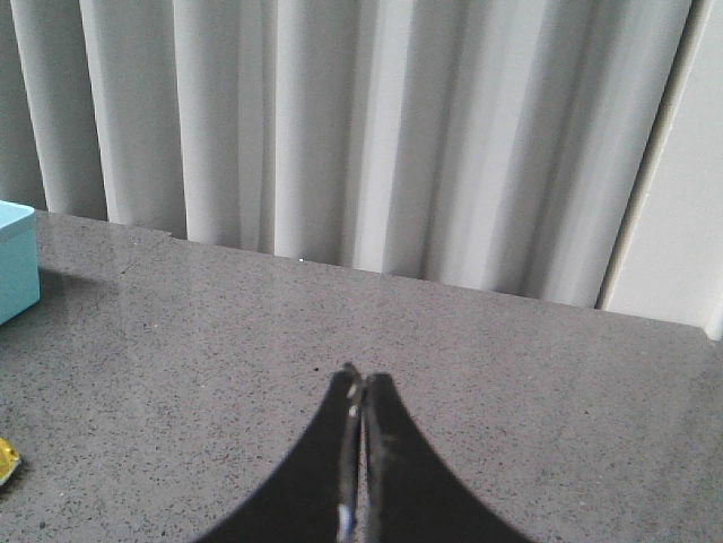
Which is closer: point (x=262, y=399), point (x=132, y=306)? Tell me briefly.
=> Point (x=262, y=399), it seems.
Need depth of point (x=545, y=361) from the camera. I need it in cm. Tell me briefly.
=> It's about 57.8 cm away.
110 cm: is point (x=328, y=171) farther than that from the camera?
=> no
How much distance separates the camera from point (x=403, y=89)? I need it in cm. Tell me briefly.
=> The camera is 62.5 cm from point (x=403, y=89).
Could you estimate how far point (x=106, y=205) is from the camera? I need it in cm. Tell me briefly.
=> Approximately 78.3 cm.
